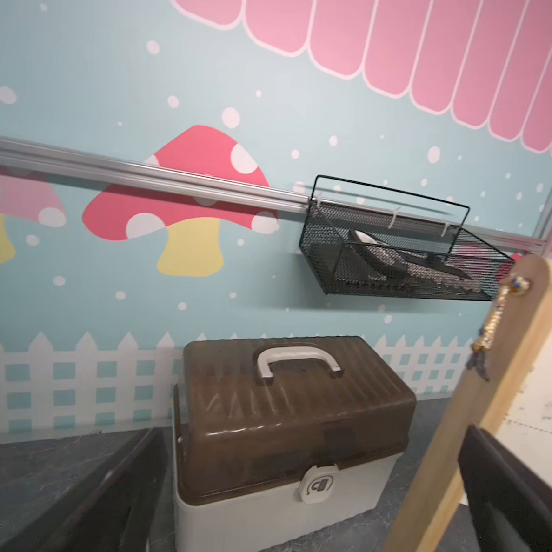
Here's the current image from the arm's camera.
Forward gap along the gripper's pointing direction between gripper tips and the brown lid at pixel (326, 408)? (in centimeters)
21.5
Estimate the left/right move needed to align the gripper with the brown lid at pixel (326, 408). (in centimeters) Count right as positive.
+2.0
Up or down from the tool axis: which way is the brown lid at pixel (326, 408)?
down
